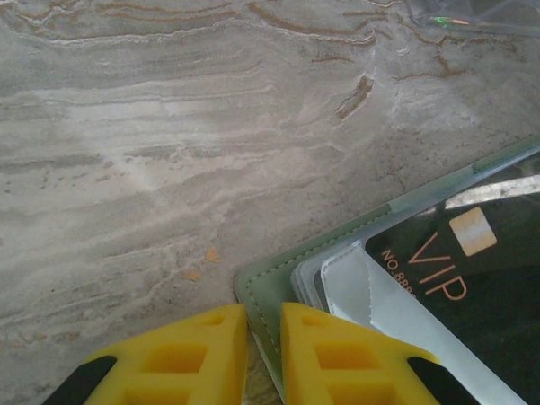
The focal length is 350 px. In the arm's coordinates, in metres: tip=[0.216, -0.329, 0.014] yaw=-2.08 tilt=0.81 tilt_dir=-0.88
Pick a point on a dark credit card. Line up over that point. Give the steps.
Dark credit card: at (464, 256)
Where the gripper would land: (259, 322)
Error right in the picture ≈ 0.056 m
Error up in the picture ≈ 0.017 m
Picture right, in the arm's axes = (cos(yaw), sin(yaw)) = (cos(-2.08), sin(-2.08)) = (-0.487, -0.873)
Picture up, in the arm's axes = (-sin(yaw), cos(yaw)) = (0.873, -0.487)
Move = error right × picture right + error up × picture up = 0.056 × (-0.487, -0.873) + 0.017 × (0.873, -0.487) = (-0.012, -0.057) m
Target = tip + move = (0.216, -0.329) + (-0.012, -0.057) = (0.204, -0.386) m
Distance to move = √((-0.012)² + (-0.057)²) = 0.058 m
Lined up already (within 0.02 m)? 0.058 ≥ 0.02, so no
